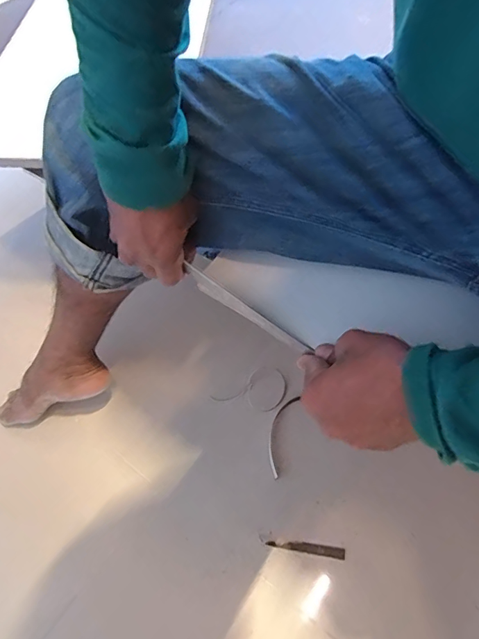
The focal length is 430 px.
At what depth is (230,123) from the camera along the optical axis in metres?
0.366

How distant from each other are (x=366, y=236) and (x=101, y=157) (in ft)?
0.725

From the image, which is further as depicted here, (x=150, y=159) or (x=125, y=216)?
(x=125, y=216)

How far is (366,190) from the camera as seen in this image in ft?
1.120

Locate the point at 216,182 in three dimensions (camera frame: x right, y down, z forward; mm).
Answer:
(-20, -122, 384)

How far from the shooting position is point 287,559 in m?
0.617

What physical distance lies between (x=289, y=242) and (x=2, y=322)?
2.250 ft

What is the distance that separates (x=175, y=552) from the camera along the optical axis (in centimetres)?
62.8

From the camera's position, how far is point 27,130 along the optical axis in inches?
28.68

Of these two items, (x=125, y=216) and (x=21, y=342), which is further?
(x=21, y=342)

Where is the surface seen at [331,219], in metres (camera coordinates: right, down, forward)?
(0.077, -0.084, 0.363)

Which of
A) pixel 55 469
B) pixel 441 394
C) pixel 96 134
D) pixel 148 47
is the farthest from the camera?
pixel 55 469

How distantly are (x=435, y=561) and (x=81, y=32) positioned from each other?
2.395 ft

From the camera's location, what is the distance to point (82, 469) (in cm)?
70.3

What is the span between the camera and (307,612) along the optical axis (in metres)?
0.586

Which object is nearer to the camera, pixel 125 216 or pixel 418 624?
pixel 125 216

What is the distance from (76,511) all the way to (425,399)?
1.967 feet

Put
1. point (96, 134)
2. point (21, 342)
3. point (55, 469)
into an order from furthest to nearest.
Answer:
1. point (21, 342)
2. point (55, 469)
3. point (96, 134)

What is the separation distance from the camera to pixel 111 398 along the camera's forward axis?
0.757 meters

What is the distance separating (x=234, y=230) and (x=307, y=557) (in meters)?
0.481

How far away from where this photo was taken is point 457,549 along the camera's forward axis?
61.4 cm

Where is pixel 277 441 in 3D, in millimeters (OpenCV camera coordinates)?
(61, 198, 703)

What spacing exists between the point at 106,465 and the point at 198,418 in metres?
0.165
